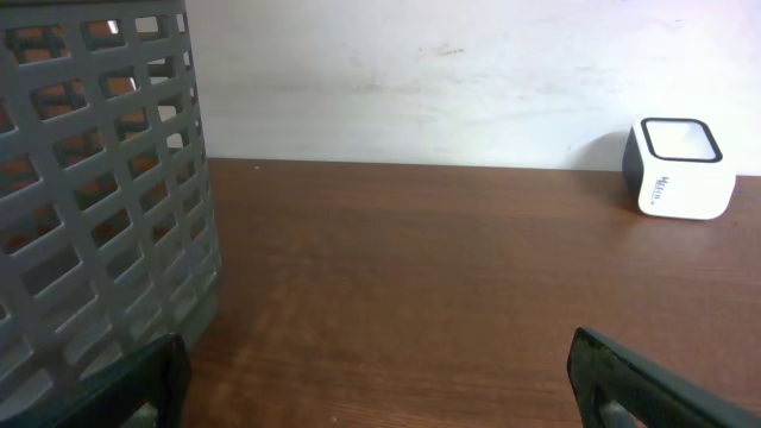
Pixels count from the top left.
Input: Determine how far the end effector tips are from the grey basket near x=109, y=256.
Output: 7.1 inches
